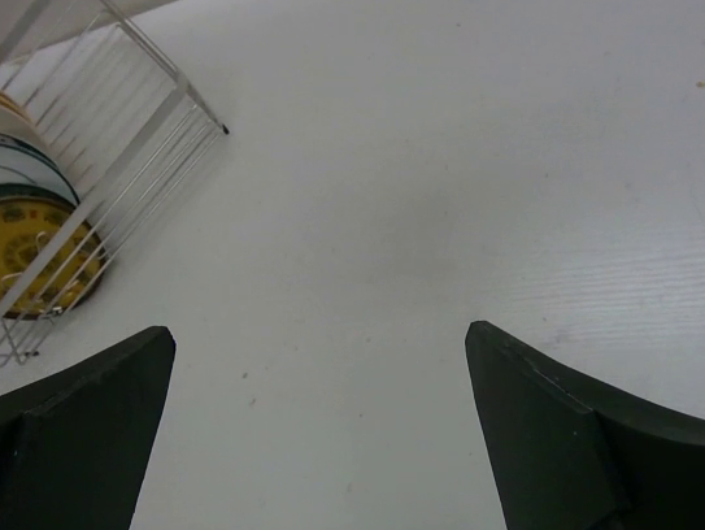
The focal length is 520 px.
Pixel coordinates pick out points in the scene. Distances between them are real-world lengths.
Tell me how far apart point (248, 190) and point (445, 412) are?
0.300 meters

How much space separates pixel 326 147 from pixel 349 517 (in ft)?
1.121

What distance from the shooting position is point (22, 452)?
77 millimetres

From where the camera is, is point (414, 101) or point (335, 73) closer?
point (414, 101)

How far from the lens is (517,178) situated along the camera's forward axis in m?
0.437

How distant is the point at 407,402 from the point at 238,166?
0.307 meters

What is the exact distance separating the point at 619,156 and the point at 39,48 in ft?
2.650

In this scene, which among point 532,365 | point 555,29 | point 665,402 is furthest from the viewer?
point 555,29

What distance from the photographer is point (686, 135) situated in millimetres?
396

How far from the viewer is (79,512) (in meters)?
0.094

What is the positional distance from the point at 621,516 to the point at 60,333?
2.136 feet

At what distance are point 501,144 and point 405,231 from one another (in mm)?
112

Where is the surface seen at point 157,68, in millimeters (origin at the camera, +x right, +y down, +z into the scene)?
(-249, -252, 646)

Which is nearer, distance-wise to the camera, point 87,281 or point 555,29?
point 555,29

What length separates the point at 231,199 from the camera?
54.8 centimetres

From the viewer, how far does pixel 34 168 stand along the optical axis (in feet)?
1.785

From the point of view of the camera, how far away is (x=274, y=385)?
472 mm

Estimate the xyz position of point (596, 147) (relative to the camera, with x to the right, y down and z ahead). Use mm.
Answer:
(197, -95, 418)

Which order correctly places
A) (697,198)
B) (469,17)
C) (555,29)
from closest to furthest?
(697,198)
(555,29)
(469,17)

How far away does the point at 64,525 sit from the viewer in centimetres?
8.9

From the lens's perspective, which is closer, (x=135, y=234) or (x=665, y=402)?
(x=665, y=402)

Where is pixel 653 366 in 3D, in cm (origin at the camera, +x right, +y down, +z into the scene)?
(21.2, 7.2, 36.5)

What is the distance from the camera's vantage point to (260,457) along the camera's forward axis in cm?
45.9
